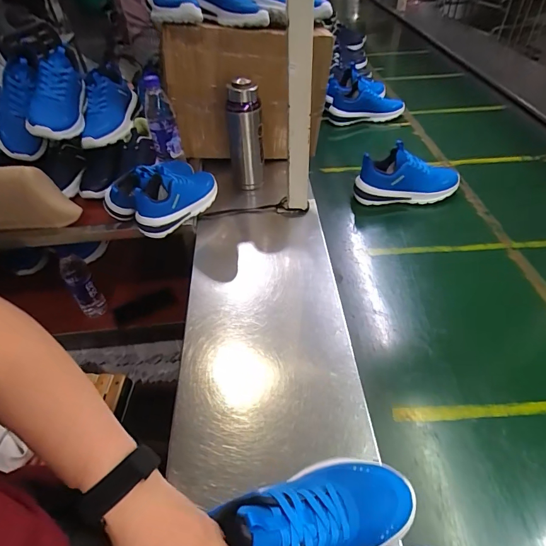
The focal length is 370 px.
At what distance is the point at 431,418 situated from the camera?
53.5cm

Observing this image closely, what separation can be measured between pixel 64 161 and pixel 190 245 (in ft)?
1.22

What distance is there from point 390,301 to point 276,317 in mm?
217

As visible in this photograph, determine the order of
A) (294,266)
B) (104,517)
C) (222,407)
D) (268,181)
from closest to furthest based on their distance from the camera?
1. (104,517)
2. (222,407)
3. (294,266)
4. (268,181)

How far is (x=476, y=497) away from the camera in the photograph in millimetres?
463

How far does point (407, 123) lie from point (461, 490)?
109.9 cm

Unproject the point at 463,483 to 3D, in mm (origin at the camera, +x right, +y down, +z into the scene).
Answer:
(240, 266, 473)

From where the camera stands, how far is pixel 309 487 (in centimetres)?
37.3

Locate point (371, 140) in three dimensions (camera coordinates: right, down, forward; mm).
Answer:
(328, -442, 1255)

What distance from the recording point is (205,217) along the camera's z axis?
83.8 centimetres

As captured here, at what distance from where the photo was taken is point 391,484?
1.295 ft

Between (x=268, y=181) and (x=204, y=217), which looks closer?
(x=204, y=217)

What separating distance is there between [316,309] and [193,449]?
29.1 cm

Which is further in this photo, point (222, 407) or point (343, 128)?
point (343, 128)

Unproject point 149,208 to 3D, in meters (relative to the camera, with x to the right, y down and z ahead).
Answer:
(-0.231, -0.120, 0.698)

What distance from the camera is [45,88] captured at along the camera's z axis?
72.8 cm

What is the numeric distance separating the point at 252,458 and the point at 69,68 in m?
0.81

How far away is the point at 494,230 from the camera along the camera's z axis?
0.83 metres

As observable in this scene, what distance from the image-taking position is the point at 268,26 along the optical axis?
2.647ft

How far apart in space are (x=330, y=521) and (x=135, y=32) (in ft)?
4.29

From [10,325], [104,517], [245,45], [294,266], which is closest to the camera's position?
[104,517]

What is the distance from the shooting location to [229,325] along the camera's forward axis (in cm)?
61.7

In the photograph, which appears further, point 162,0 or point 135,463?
point 162,0
